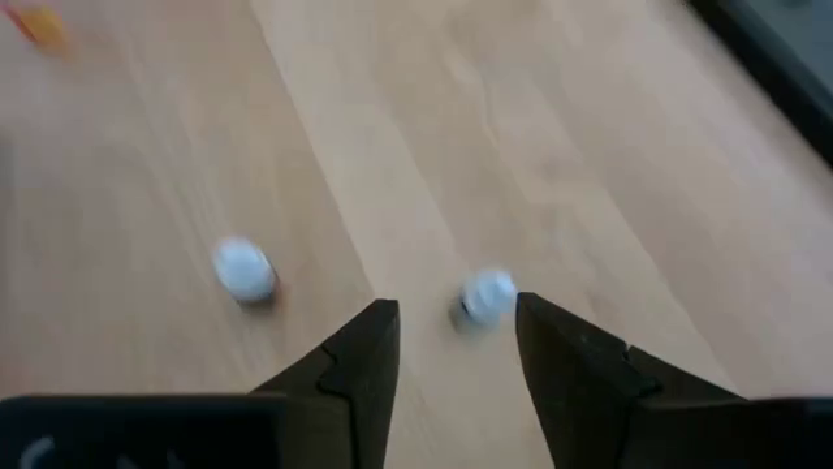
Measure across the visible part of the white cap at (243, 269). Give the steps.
Physical size ≈ 1.7 cm
Edges: (226, 287), (262, 251)
Apparent size = √((262 - 226)² + (287 - 251)²) = 51 px
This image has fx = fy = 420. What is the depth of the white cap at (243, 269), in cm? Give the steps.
Depth = focal length · physical size / apparent size = 420 · 1.7 / 51 = 14.0 cm
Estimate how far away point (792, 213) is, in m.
0.242
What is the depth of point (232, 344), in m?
0.167
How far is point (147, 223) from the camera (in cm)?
18.2
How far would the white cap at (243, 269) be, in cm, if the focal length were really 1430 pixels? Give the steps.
Depth = focal length · physical size / apparent size = 1430 · 1.7 / 51 = 47.7 cm
